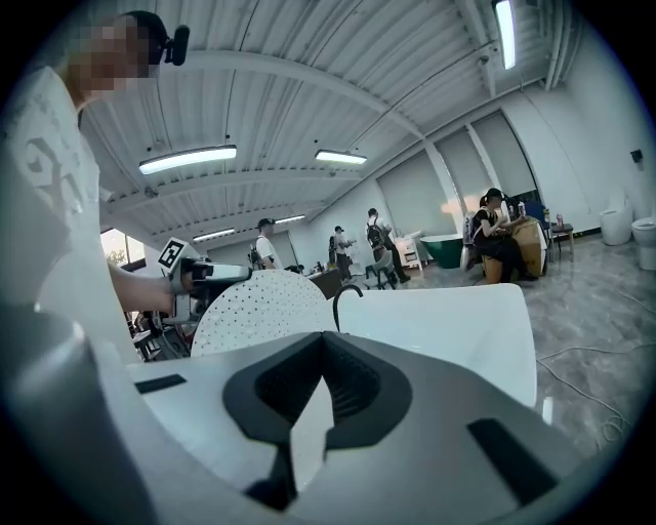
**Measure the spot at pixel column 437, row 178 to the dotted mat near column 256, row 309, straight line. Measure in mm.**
I'd say 3984 mm.

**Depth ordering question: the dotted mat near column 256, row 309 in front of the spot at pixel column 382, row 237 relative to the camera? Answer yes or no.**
Yes.

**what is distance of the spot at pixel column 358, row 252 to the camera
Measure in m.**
Roughly 5.012 m from the viewpoint.

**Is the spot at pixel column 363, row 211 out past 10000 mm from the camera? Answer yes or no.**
No.

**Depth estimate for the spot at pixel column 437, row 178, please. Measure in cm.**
273.5 cm from the camera.

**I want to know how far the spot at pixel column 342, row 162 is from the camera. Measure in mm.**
3299 mm or so.

